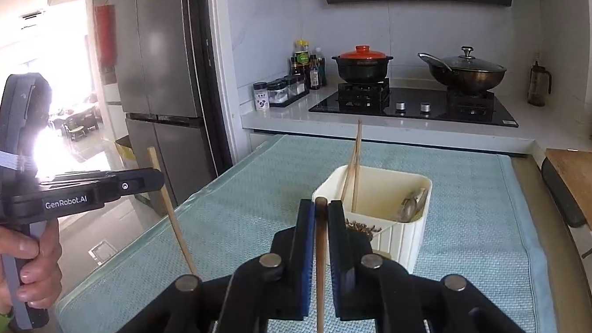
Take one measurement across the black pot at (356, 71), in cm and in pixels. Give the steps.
True span ≈ 19.8 cm
Edge pixels: (338, 70), (387, 70)
Span in the image = 387 − 338 = 49 px
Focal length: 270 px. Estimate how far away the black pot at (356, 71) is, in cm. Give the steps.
Distance from the camera = focal length × true span / span in the image = 270 × 19.8 / 49 = 109.1 cm
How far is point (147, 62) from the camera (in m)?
1.106
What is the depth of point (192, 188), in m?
1.269
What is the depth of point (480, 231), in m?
0.427
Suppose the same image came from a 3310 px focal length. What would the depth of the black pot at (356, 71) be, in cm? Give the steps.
Distance from the camera = focal length × true span / span in the image = 3310 × 19.8 / 49 = 1337.5 cm
